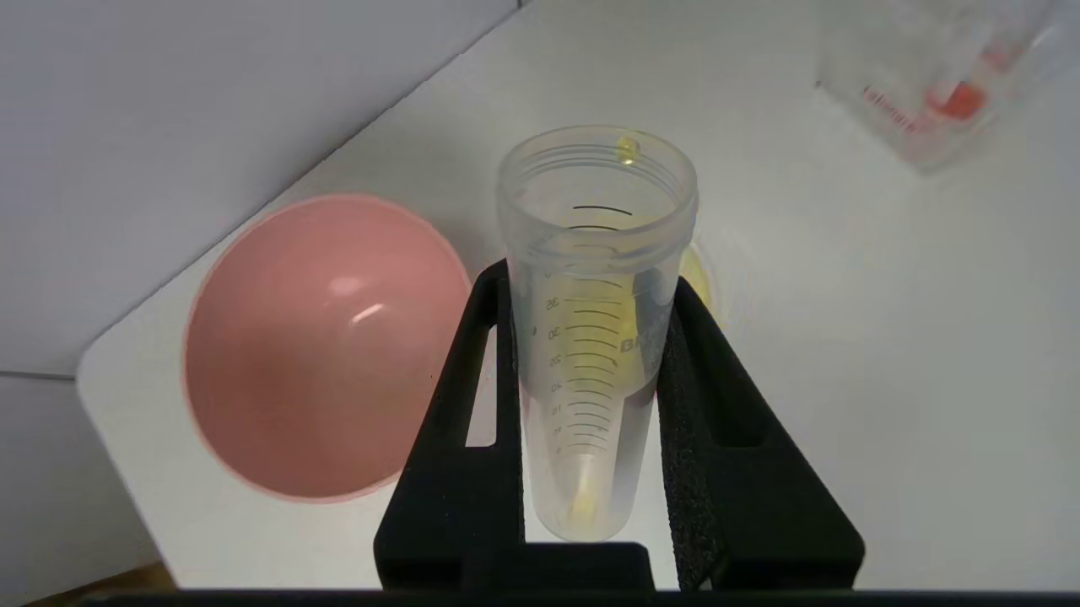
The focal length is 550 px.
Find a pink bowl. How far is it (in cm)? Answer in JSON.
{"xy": [327, 308], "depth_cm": 32.7}
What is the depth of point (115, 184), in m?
0.28
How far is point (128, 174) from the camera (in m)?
0.28
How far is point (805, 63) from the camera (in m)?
0.35
